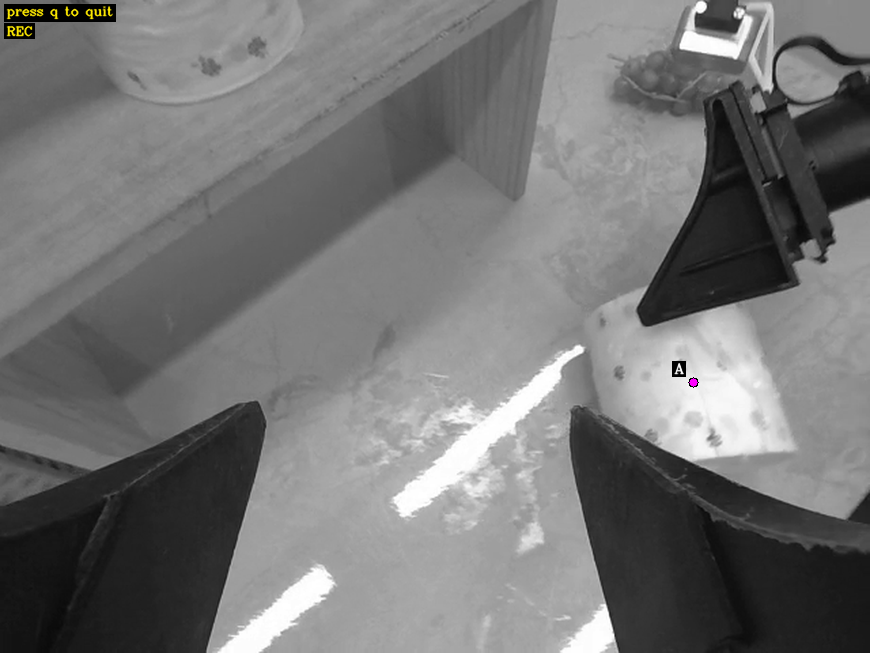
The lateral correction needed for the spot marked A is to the right.
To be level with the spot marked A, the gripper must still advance 0.11 meters.
